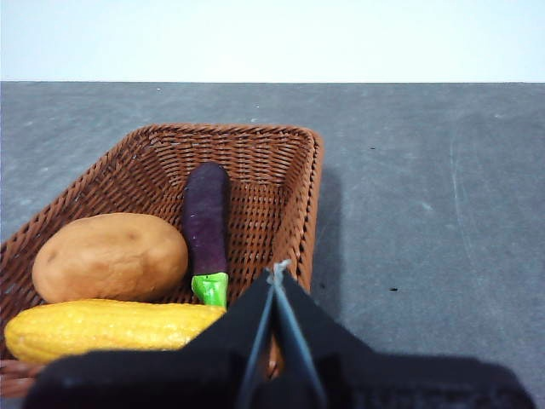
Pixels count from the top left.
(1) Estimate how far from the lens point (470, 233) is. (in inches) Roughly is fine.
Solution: 13
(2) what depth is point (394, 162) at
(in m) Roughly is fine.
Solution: 0.45
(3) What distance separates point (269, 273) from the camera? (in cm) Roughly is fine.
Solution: 12
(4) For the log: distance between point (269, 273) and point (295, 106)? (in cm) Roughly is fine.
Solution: 53
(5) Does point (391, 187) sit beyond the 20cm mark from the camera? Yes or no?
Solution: yes
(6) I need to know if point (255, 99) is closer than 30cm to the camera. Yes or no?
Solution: no
